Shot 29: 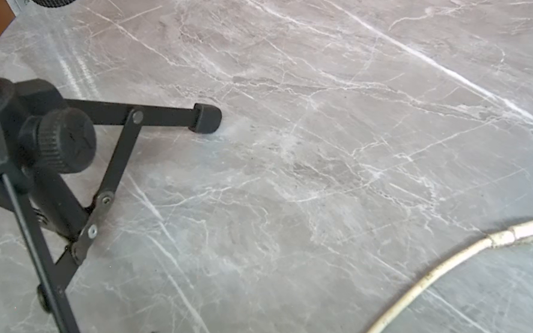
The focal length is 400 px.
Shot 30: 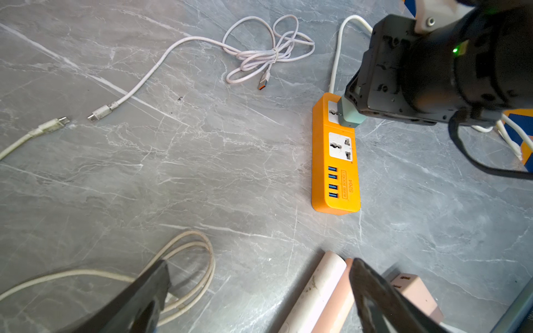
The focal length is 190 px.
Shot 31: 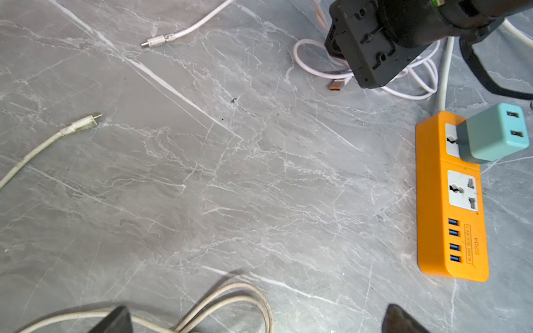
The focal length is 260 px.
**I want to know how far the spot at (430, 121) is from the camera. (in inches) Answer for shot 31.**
11.4

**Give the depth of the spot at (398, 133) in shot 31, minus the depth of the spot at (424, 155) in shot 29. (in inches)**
3.2

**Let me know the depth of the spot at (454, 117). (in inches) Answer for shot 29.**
9.3

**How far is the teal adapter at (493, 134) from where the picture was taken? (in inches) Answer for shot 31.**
9.5

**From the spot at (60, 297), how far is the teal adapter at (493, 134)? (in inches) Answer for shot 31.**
14.9

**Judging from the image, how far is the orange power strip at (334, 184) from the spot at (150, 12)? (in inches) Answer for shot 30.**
14.0

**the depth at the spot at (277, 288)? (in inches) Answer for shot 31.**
8.7

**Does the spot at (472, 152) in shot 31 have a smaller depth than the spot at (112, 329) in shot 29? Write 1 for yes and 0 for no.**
0

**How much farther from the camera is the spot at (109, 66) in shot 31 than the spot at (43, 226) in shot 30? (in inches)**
2.6

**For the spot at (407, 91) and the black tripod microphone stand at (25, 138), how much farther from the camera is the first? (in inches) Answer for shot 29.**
4.8

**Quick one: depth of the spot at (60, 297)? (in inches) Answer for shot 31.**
7.2

